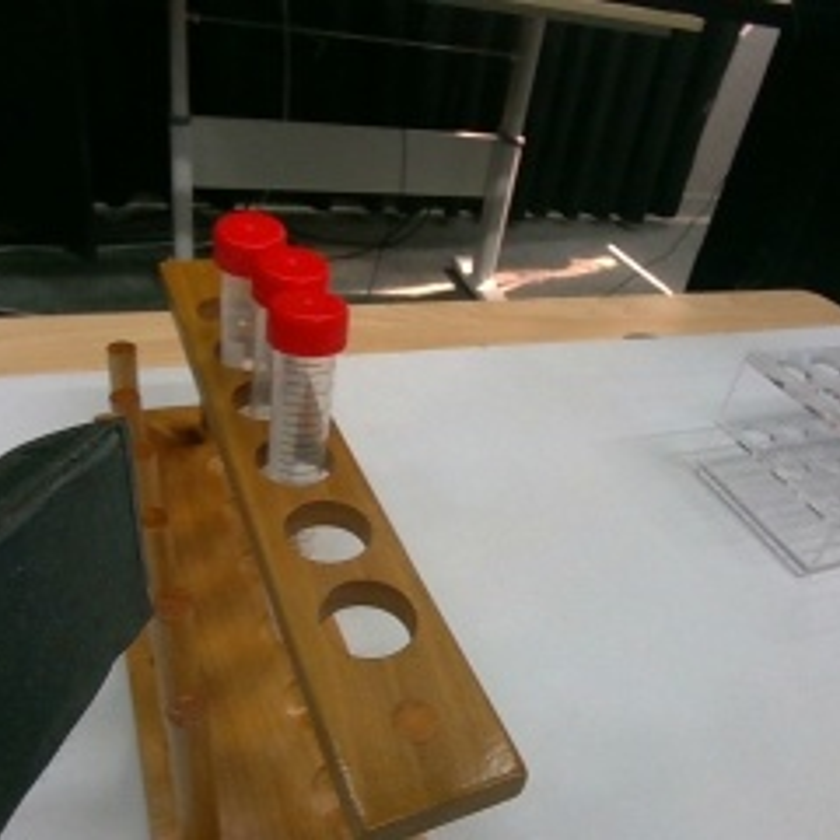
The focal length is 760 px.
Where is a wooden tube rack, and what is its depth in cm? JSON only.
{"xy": [295, 778], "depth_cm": 21.2}
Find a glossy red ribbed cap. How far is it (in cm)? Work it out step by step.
Location: (302, 327)
Edges: (271, 323), (348, 323)
Span in pixels = 348 - 271 = 77 px
Physical span: about 1.9 cm
Distance = focal length * physical span / span in pixels = 760 * 1.9 / 77 = 18.8 cm
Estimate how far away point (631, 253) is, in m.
2.403
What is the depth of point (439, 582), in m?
0.303
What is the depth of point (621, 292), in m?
2.133
